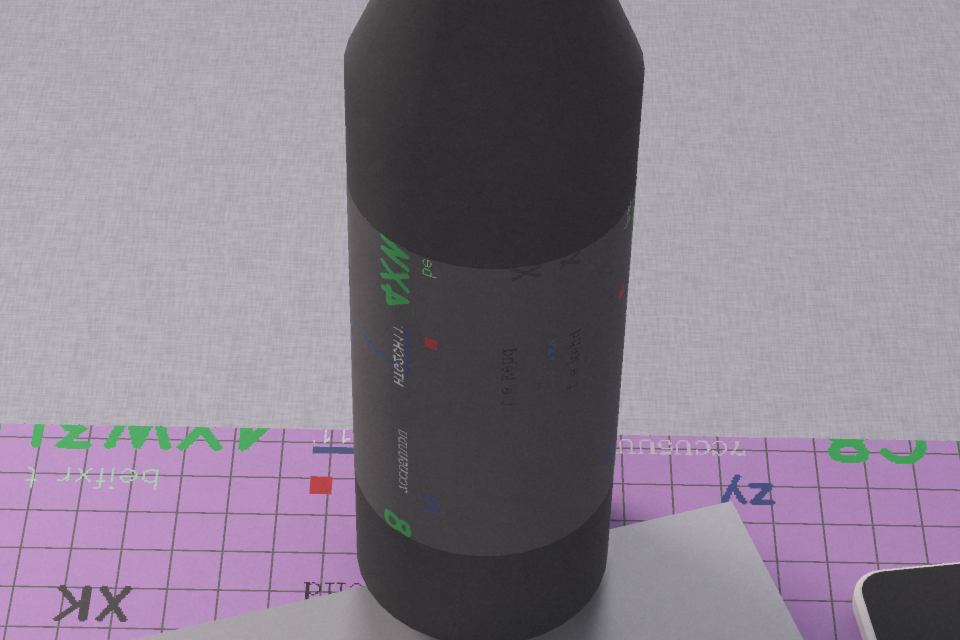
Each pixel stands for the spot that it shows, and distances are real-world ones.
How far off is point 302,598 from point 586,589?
8.4 centimetres

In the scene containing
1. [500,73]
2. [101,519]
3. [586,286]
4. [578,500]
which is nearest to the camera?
[500,73]

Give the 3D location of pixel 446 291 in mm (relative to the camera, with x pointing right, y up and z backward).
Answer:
(-9, 7, -651)

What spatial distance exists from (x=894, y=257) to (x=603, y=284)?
5.348 feet

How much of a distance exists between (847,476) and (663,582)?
0.244 feet

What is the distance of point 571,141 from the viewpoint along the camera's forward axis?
2.038 ft

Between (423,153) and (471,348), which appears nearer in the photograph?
(423,153)

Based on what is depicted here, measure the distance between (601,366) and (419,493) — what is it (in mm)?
64

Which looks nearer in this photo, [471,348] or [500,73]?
[500,73]

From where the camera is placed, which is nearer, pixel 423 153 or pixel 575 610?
pixel 423 153

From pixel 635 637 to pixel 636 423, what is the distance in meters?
1.36

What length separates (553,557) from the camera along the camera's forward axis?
72.8cm

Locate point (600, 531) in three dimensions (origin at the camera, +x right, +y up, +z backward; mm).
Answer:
(35, -62, -744)

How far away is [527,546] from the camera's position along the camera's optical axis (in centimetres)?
71.9

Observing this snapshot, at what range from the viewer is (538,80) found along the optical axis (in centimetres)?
61.3

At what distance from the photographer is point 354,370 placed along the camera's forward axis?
70.8cm

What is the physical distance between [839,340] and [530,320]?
5.101 ft

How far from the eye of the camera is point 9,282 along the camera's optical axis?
2220mm

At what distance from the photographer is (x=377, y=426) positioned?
70.4 centimetres

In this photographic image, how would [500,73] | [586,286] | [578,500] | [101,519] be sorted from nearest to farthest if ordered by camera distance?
1. [500,73]
2. [586,286]
3. [578,500]
4. [101,519]

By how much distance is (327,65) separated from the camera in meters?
2.44

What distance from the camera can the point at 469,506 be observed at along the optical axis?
705 mm

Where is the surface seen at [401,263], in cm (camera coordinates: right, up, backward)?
(-2.0, 1.4, -65.2)
